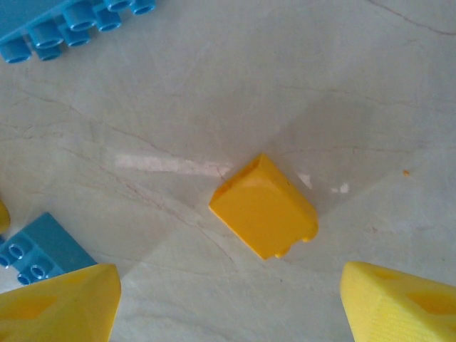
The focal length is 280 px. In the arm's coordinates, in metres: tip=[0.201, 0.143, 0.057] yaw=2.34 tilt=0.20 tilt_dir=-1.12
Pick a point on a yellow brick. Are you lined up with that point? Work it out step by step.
Yellow brick: at (263, 206)
Where the gripper would land: (243, 221)
Error right in the image ~ 0.009 m
Error up in the image ~ 0.009 m
Image right, in the arm's axes = (cos(yaw), sin(yaw)) = (cos(2.34), sin(2.34)) = (-0.696, 0.718)
Image up, in the arm's axes = (-sin(yaw), cos(yaw)) = (-0.718, -0.696)
Move = error right * image right + error up * image up = 0.009 * (-0.696, 0.718) + 0.009 * (-0.718, -0.696) = (-0.013, 0.000) m
Target = tip + move = (0.201, 0.143) + (-0.013, 0.000) = (0.188, 0.143) m
Length of the move = sqrt((-0.013)**2 + 0.000**2) = 0.013 m
Lined up (within 0.02 m)? 0.013 < 0.02, so yes
